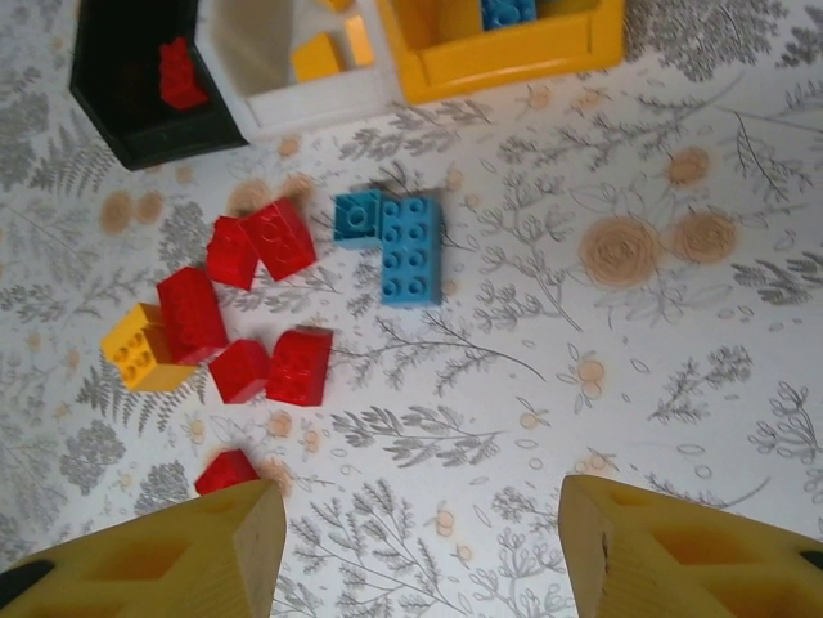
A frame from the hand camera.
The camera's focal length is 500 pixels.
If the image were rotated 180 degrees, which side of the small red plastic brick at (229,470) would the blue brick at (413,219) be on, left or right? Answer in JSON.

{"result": "left"}

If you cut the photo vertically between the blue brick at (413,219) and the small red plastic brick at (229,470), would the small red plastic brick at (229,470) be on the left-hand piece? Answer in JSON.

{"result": "yes"}

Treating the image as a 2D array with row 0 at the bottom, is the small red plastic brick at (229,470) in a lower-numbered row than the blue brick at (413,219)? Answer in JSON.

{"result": "yes"}

